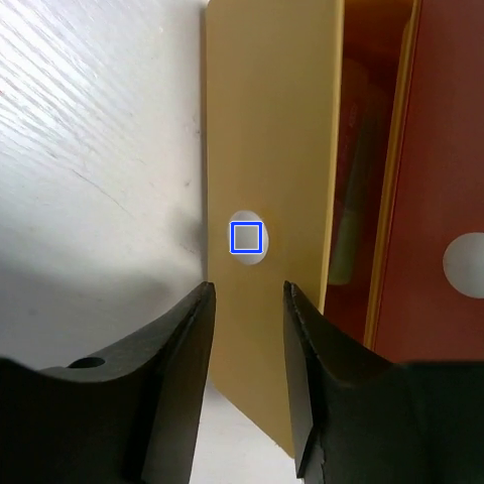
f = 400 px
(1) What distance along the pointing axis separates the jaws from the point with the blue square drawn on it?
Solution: approximately 22 mm
